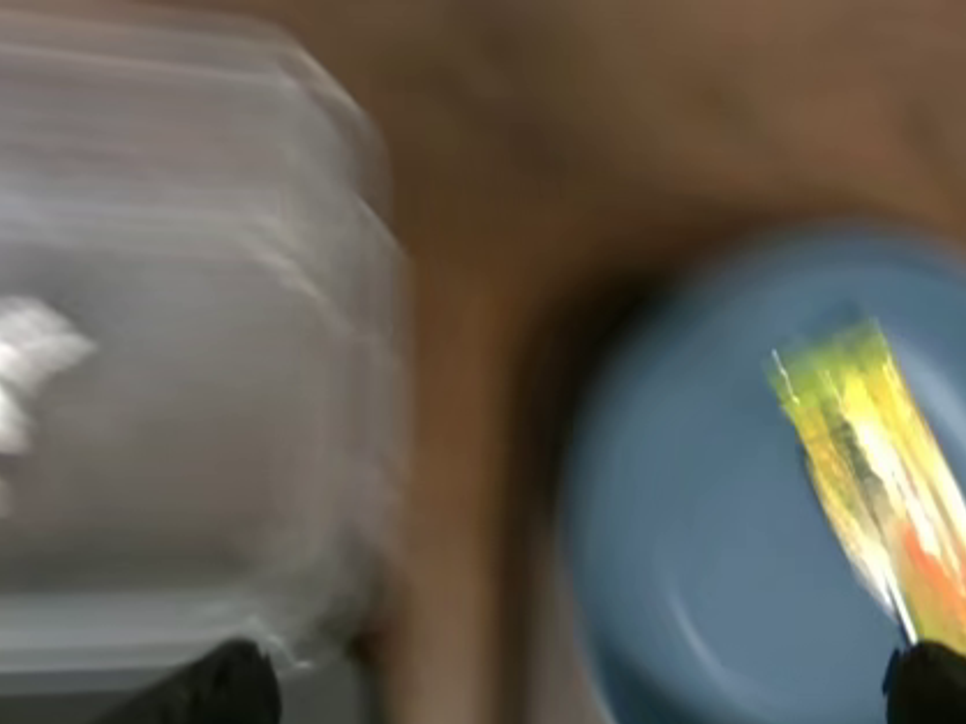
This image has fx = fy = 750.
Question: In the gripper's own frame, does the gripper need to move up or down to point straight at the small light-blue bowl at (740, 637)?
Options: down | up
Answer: down

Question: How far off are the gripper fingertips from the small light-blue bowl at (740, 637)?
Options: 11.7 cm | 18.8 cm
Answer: 18.8 cm

